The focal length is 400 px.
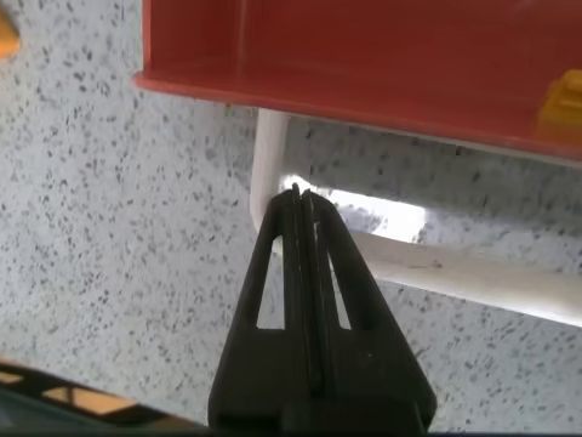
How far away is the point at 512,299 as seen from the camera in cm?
15.3

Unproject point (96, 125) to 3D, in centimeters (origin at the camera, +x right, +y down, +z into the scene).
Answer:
(-8.4, -4.0, 16.5)

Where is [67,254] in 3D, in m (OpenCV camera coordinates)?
(-0.118, 0.019, 0.199)

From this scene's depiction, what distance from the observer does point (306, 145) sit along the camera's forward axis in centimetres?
15.2

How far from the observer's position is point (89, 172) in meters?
0.176

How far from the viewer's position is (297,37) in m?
0.135

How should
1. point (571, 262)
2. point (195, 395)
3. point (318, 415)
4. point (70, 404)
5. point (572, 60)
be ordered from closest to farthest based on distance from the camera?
1. point (318, 415)
2. point (572, 60)
3. point (571, 262)
4. point (195, 395)
5. point (70, 404)

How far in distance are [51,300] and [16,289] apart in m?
0.023

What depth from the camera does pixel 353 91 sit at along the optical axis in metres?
0.121

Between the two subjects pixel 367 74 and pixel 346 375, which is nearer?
pixel 346 375

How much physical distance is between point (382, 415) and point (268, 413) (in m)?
0.019

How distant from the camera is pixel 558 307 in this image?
15.1cm

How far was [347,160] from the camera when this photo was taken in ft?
0.499

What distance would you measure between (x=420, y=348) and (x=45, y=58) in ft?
0.673

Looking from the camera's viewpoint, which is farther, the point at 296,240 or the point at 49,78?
the point at 49,78

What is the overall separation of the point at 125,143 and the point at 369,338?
0.443 feet

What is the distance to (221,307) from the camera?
0.638 ft
